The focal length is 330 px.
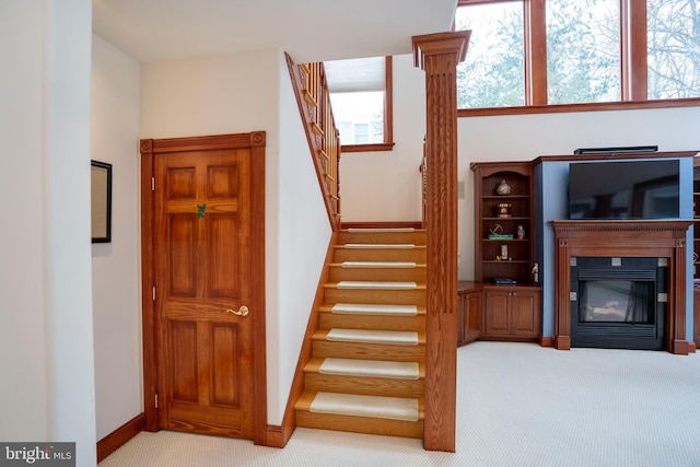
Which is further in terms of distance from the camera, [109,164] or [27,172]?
[109,164]

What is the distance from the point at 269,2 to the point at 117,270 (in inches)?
74.9

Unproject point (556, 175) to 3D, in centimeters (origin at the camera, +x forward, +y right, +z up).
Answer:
(419, 263, 74)

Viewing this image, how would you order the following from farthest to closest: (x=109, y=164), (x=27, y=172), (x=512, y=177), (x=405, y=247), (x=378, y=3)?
1. (x=512, y=177)
2. (x=405, y=247)
3. (x=109, y=164)
4. (x=378, y=3)
5. (x=27, y=172)

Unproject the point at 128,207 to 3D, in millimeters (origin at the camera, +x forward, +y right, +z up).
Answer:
(2266, -1526, 181)

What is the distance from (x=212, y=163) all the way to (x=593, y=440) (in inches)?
126

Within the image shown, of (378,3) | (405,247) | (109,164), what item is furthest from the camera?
(405,247)

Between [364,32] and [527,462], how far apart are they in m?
2.81

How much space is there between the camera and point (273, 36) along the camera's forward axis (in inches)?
81.1

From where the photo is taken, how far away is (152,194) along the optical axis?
2.33 meters

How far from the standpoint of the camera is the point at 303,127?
105 inches

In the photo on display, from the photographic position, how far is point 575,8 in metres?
4.91

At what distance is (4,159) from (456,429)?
9.46 feet

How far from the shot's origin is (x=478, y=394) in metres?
2.89

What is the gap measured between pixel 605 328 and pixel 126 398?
499 centimetres

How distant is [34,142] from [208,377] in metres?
1.75

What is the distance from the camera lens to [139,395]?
2.35m

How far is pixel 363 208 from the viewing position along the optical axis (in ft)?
17.0

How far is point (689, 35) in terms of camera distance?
468cm

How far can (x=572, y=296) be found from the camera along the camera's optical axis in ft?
13.3

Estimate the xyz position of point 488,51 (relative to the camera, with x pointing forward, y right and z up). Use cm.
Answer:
(508, 214, 281)

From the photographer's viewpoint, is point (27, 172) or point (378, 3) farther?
point (378, 3)

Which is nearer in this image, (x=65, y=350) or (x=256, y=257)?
(x=65, y=350)
